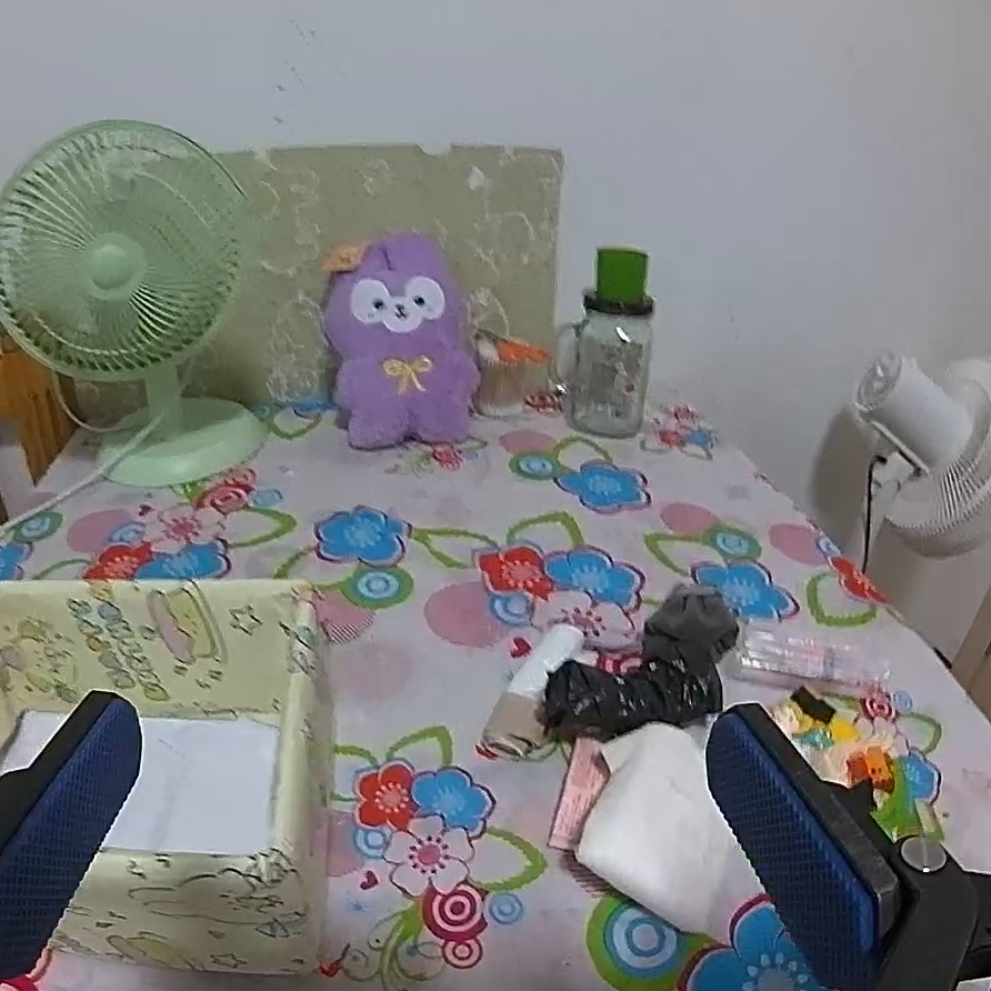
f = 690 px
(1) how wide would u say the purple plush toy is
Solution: Approximately 12.8 centimetres
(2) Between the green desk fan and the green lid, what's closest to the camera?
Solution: The green desk fan
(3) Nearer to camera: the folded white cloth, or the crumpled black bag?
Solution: The folded white cloth
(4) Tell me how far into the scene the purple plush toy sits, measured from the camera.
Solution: Approximately 64.0 centimetres
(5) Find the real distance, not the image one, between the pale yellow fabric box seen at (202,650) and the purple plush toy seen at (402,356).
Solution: Approximately 39.3 centimetres
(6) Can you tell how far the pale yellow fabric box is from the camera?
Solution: Approximately 32.2 centimetres
